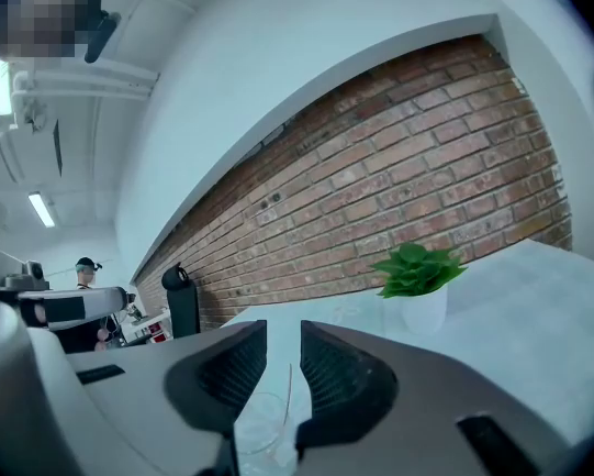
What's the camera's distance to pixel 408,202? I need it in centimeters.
44.4 centimeters.
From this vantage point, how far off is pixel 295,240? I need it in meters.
0.643 meters.
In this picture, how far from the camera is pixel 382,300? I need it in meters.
0.435 meters.
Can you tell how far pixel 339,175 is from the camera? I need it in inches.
20.7 inches.
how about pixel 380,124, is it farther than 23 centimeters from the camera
Yes.
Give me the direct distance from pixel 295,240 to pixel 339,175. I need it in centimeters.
28.6 centimeters.
